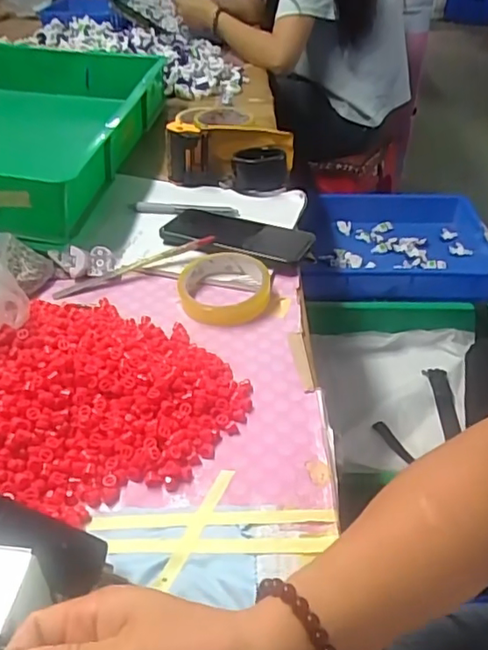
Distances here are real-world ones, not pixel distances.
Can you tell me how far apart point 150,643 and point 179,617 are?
0.016m

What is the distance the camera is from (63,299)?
591mm

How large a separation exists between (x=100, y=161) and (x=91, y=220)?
0.380 feet

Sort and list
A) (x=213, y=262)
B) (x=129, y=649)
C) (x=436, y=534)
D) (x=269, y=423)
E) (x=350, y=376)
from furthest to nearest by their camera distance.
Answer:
1. (x=350, y=376)
2. (x=213, y=262)
3. (x=269, y=423)
4. (x=436, y=534)
5. (x=129, y=649)

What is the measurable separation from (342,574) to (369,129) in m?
1.517

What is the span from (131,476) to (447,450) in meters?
0.212

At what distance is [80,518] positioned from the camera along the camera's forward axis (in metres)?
0.370

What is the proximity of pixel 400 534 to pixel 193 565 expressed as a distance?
0.131m

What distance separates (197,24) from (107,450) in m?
1.728

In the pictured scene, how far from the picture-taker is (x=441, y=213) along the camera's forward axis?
4.988ft

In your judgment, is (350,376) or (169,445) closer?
(169,445)

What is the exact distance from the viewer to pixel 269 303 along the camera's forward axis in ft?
1.864

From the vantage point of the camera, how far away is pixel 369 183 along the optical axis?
1.588m

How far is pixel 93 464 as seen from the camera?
399 millimetres

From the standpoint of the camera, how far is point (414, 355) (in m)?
0.968

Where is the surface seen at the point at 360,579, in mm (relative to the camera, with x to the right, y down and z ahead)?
(56, 123, 272)

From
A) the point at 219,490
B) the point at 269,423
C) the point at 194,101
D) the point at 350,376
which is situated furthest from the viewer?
the point at 194,101

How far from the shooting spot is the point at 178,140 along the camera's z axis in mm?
798

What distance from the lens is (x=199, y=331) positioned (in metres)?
0.538

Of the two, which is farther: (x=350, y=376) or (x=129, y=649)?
(x=350, y=376)

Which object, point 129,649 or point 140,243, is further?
point 140,243

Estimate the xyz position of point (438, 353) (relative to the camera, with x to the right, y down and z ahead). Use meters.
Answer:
(0.333, 0.050, 0.971)

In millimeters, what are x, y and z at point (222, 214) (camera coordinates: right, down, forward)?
(-26, -138, 713)
